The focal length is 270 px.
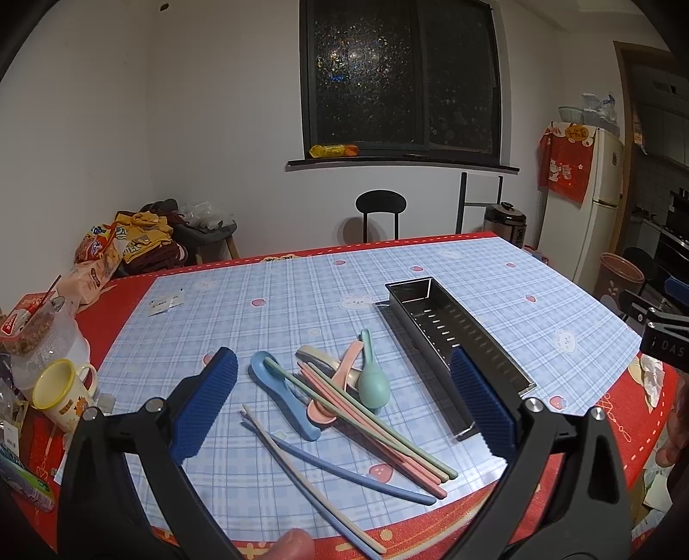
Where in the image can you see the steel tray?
[457, 340]

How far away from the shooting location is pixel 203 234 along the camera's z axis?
996 mm

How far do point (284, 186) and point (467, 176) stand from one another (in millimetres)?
1115

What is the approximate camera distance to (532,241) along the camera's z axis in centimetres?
185.4

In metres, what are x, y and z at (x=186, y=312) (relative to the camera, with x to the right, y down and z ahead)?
(-0.318, 0.070, 0.463)

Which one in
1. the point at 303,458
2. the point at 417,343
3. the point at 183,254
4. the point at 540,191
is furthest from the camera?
the point at 540,191

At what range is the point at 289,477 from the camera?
20.8cm

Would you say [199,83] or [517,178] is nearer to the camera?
[199,83]

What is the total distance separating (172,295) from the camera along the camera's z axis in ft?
1.68

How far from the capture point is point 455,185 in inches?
58.69

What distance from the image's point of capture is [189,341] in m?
0.39

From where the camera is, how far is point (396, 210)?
4.121 ft

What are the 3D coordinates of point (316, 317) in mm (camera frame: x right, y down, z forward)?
(-49, 69, 452)

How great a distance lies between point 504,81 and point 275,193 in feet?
5.87

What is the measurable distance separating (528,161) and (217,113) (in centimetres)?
207.5

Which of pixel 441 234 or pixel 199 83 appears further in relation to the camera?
pixel 441 234

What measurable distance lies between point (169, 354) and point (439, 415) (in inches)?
16.17

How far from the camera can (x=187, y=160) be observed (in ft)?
3.55
